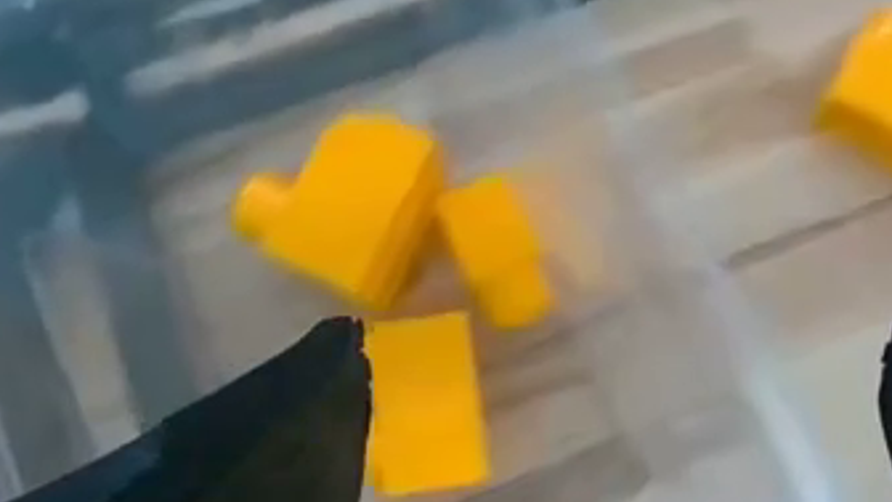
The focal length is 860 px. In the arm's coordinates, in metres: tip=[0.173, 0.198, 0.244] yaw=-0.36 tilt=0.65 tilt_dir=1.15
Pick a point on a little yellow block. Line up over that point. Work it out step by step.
Little yellow block: at (351, 216)
Going straight down, the gripper lands at: (554, 435)
Gap right in the picture ~ -0.074 m
Gap up in the picture ~ 0.072 m
Picture right, in the arm's axes = (cos(yaw), sin(yaw)) = (cos(-0.36), sin(-0.36)) = (0.936, -0.352)
Picture up, in the arm's axes = (-sin(yaw), cos(yaw)) = (0.352, 0.936)
Move = gap right * picture right + gap up * picture up = -0.074 * (0.936, -0.352) + 0.072 * (0.352, 0.936) = (-0.044, 0.093) m
Target = tip + move = (0.173, 0.198) + (-0.044, 0.093) = (0.129, 0.291) m
Length of the move = sqrt((-0.044)**2 + 0.093**2) = 0.103 m
Lined up already (within 0.02 m)? 0.103 >= 0.02, so no
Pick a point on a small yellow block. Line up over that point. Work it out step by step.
Small yellow block: at (481, 211)
Going straight down, the gripper lands at: (554, 435)
Gap right in the picture ~ -0.029 m
Gap up in the picture ~ 0.083 m
Picture right, in the arm's axes = (cos(yaw), sin(yaw)) = (cos(-0.36), sin(-0.36)) = (0.936, -0.352)
Picture up, in the arm's axes = (-sin(yaw), cos(yaw)) = (0.352, 0.936)
Move = gap right * picture right + gap up * picture up = -0.029 * (0.936, -0.352) + 0.083 * (0.352, 0.936) = (0.002, 0.088) m
Target = tip + move = (0.173, 0.198) + (0.002, 0.088) = (0.175, 0.286) m
Length of the move = sqrt(0.002**2 + 0.088**2) = 0.088 m
Lined up already (within 0.02 m)? 0.088 >= 0.02, so no
